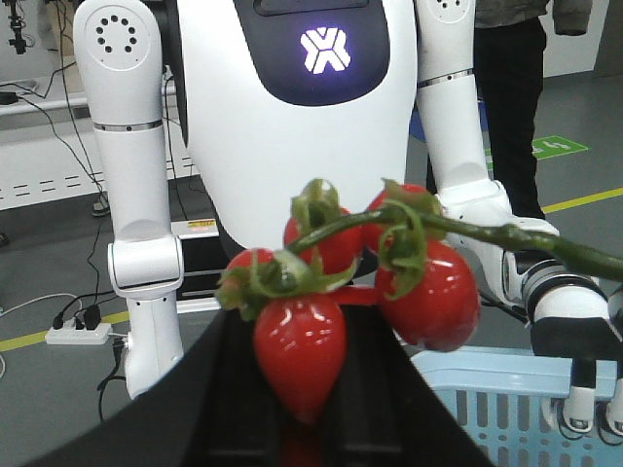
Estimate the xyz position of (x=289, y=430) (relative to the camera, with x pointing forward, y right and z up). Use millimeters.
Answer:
(90, -2, -41)

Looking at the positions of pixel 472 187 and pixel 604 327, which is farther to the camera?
pixel 472 187

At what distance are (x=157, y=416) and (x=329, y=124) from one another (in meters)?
0.506

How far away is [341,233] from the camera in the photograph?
100 mm

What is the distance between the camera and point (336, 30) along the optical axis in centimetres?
54.3

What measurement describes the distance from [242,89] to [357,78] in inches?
5.20

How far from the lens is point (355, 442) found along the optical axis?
0.075m

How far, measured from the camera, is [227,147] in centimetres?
56.7

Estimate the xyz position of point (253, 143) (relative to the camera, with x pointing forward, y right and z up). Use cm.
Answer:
(55.5, -5.4, 7.9)

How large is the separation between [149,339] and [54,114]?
5.105ft

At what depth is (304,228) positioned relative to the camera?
99 millimetres

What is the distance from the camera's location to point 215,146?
1.882ft

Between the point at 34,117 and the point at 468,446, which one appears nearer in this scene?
the point at 468,446

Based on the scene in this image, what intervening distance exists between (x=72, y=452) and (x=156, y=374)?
72.1 centimetres

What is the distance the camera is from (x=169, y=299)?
2.305ft

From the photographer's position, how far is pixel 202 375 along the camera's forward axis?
8.5 cm

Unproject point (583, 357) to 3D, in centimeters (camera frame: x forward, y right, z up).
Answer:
(35.0, 20.4, -10.5)

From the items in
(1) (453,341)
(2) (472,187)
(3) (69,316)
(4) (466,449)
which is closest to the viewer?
(4) (466,449)

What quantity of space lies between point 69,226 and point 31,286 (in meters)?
0.554

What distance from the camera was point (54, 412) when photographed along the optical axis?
152.0 centimetres

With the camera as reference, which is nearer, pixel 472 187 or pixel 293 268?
pixel 293 268

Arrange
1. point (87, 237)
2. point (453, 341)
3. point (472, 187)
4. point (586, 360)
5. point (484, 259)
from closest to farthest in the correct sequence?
point (453, 341)
point (586, 360)
point (484, 259)
point (472, 187)
point (87, 237)

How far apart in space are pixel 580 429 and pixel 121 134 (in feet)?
1.780
